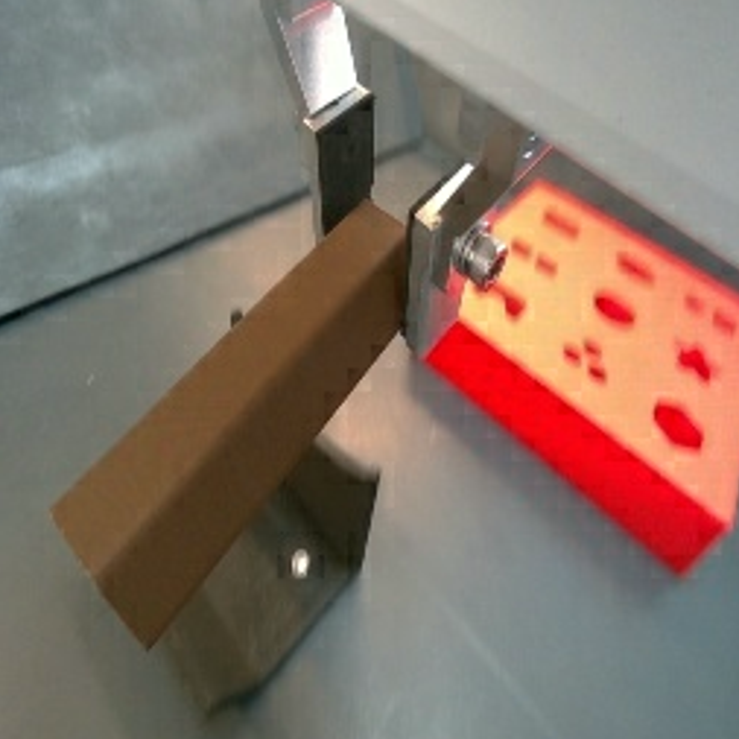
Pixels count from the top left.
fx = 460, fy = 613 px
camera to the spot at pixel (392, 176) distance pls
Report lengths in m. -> ~0.567 meters
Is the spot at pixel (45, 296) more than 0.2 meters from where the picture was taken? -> yes
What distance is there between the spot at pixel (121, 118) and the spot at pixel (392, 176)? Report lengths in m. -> ~0.302 meters
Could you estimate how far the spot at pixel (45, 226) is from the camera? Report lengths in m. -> ~0.357 meters
